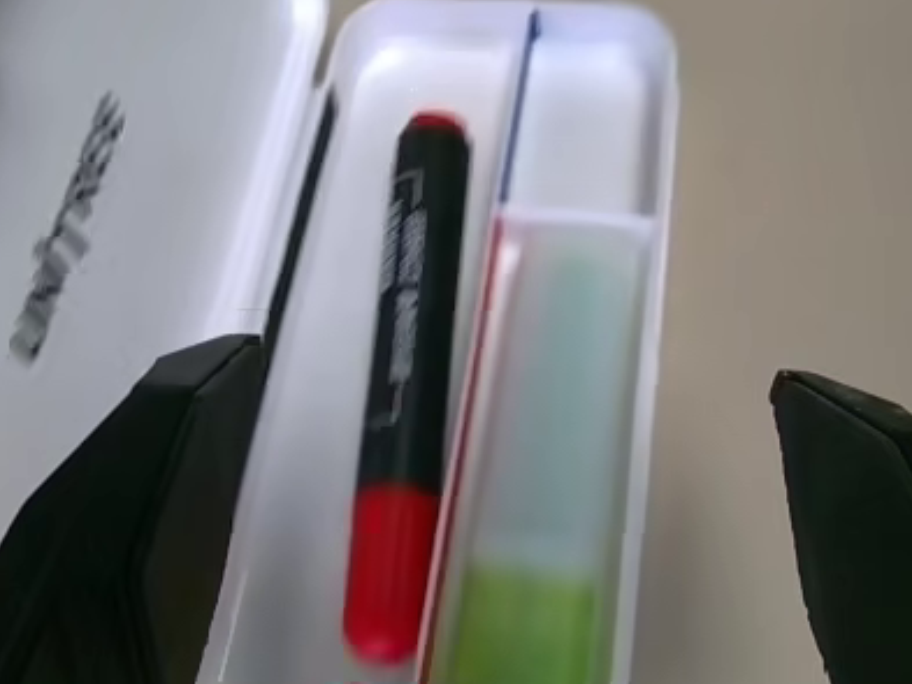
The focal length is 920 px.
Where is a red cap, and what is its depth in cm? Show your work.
Location: (395, 515)
Edges: (381, 663), (398, 485)
Apparent span = √((398 - 381)² + (663 - 485)²) = 179 px
True span ≈ 3.5 cm
Depth = focal length × true span / apparent span = 920 × 3.5 / 179 = 18.0 cm
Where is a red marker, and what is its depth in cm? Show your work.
Location: (400, 464)
Edges: (379, 662), (440, 114)
Apparent span = √((440 - 379)² + (662 - 114)²) = 551 px
True span ≈ 12.5 cm
Depth = focal length × true span / apparent span = 920 × 12.5 / 551 = 20.9 cm
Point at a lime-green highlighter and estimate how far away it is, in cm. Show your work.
Location: (539, 522)
Edges: (472, 468), (626, 490)
Apparent span = √((626 - 472)² + (490 - 468)²) = 156 px
True span ≈ 3.2 cm
Depth = focal length × true span / apparent span = 920 × 3.2 / 156 = 18.9 cm
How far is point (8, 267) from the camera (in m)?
0.16
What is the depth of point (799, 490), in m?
0.11
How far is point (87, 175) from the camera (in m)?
0.17
